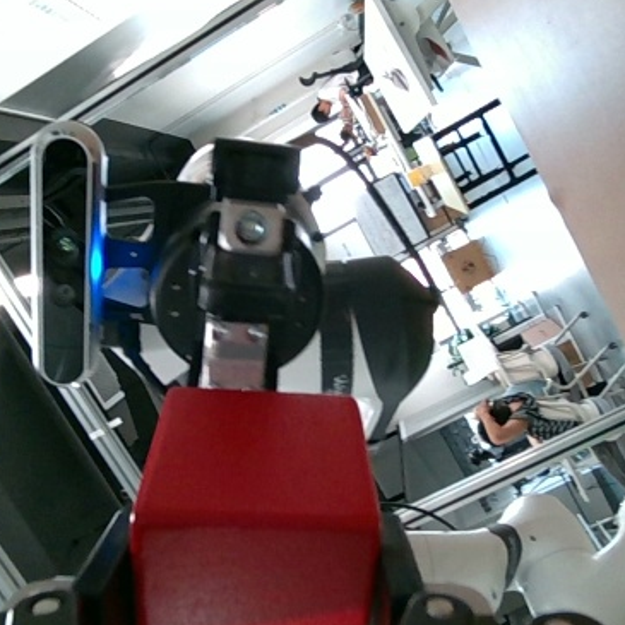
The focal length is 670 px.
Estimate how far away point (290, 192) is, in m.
0.241
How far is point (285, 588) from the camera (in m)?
0.139
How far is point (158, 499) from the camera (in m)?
0.138
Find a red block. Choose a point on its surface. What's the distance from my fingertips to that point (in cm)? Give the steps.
Where the fingertips would meet: pixel (263, 548), depth ≈ 16.4 cm
Red block: pixel (255, 517), depth ≈ 13.6 cm
Forward = object depth - fingertip depth = 13.6 - 16.4 = -2.8 cm
Right of the fingertips ≈ 0.0 cm
Down from the fingertips ≈ -1.6 cm
Total distance = √(forward² + right² + down²) = √((-2.8)² + 0.0² + (-1.6)²) = 3.2 cm
